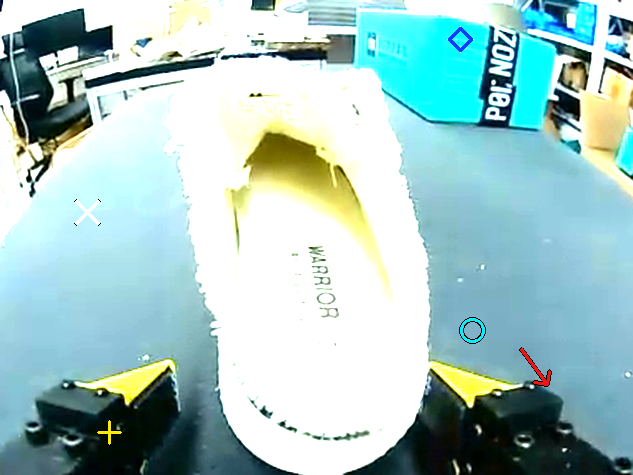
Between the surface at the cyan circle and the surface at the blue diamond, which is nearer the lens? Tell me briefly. Looks like the surface at the cyan circle.
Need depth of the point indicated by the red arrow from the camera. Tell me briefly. About 13.0 centimeters from the camera.
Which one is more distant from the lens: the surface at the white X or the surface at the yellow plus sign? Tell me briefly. Farther: the surface at the white X
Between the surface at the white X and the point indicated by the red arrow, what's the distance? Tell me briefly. ~32.5 centimeters
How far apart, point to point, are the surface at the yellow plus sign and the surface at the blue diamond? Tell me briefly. Somewhere around 48.0 centimeters.
